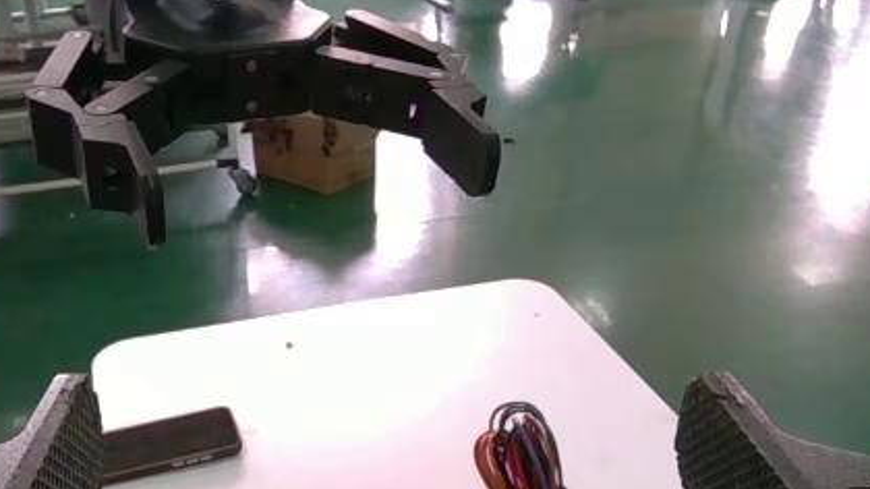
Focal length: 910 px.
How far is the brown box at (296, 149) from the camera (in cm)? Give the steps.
Real span: about 44.9 cm
Edges: (252, 139), (373, 166)
Span in pixels = sqrt((373 - 252)^2 + (166 - 139)^2) = 124 px
Distance = focal length * real span / span in pixels = 910 * 44.9 / 124 = 329.5 cm
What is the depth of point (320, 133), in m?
3.071
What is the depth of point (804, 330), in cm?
244.8
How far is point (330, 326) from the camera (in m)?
1.100
